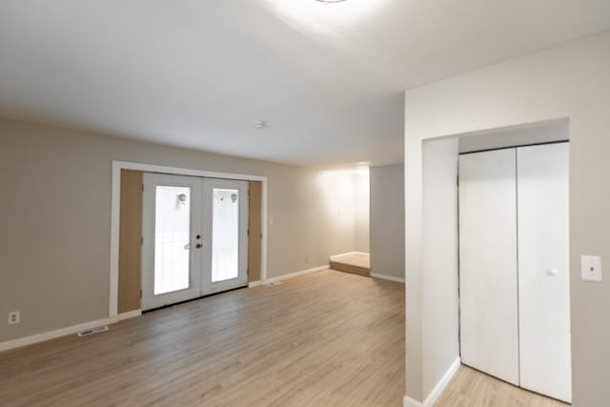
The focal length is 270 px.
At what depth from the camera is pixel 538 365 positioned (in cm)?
225

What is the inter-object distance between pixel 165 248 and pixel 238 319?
163 centimetres

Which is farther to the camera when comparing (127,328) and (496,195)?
(127,328)

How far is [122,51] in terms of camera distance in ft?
5.46

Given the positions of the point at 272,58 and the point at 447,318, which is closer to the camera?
the point at 272,58

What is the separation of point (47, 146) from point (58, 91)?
55.2 inches

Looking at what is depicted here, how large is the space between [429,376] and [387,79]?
2.31 meters

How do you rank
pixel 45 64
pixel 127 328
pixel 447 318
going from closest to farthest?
pixel 45 64
pixel 447 318
pixel 127 328

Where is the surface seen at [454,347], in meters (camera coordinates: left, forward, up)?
(-1.42, 2.59, -1.37)

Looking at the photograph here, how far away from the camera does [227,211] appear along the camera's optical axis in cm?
508

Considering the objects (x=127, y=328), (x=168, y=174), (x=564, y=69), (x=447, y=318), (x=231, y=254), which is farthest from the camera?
(x=231, y=254)

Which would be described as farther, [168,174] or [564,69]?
[168,174]

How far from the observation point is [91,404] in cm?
216

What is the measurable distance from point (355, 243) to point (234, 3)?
24.0 ft

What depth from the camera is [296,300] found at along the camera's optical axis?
4605 mm

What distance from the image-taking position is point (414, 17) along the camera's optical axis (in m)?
1.33

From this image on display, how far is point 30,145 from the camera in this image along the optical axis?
10.2ft

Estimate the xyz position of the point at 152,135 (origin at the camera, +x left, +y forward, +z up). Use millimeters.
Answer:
(2018, 3604, 893)

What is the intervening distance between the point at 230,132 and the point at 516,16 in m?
2.84

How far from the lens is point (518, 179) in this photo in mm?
2365

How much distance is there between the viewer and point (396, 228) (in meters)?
5.88

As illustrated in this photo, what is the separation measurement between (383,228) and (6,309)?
590cm

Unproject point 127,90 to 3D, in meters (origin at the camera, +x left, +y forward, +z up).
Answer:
(1.43, 2.20, 0.91)
